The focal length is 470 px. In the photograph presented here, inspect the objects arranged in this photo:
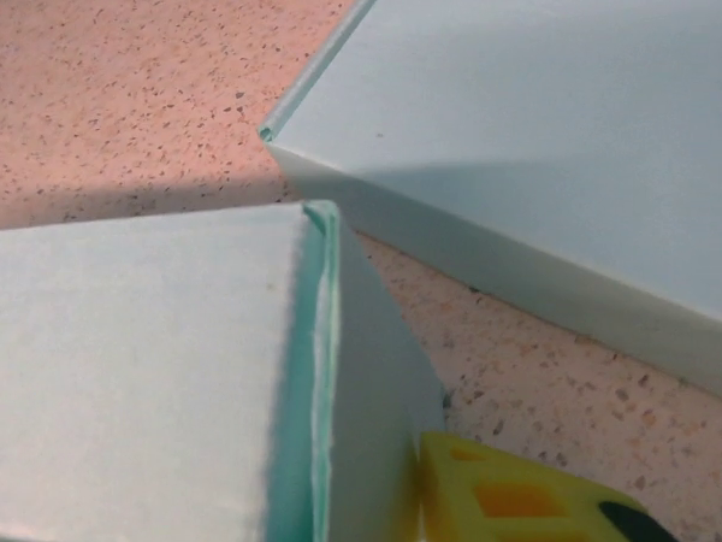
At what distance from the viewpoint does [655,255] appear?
0.100m

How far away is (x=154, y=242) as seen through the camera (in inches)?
2.88

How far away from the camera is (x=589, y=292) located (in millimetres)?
111

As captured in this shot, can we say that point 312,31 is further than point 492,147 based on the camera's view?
Yes

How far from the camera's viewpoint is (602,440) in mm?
125

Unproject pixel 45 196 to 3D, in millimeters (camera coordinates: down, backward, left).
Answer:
(-36, -228, 153)

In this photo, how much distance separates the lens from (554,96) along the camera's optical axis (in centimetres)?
12.2

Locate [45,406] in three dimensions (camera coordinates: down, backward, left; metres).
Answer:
(0.019, -0.064, 0.043)

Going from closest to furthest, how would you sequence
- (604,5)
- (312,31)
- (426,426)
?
(426,426) < (604,5) < (312,31)

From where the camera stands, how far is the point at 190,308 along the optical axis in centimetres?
6.4

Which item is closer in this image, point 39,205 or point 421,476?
point 421,476

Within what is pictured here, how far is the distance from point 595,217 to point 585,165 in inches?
0.56

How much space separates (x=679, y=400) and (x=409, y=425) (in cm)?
8.2

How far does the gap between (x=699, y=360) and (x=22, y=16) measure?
404 mm

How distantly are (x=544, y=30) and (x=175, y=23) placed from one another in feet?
0.686

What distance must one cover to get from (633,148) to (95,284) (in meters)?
0.116

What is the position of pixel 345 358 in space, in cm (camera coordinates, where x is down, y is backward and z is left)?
(1.2, -6.6, 0.2)

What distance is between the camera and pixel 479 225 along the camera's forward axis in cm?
11.4

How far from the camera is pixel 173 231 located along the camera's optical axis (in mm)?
73

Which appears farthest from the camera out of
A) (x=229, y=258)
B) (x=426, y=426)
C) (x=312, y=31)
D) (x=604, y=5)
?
(x=312, y=31)

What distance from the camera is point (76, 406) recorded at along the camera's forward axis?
0.062 metres

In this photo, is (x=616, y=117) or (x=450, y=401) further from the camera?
(x=450, y=401)

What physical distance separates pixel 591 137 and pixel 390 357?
7.6 cm
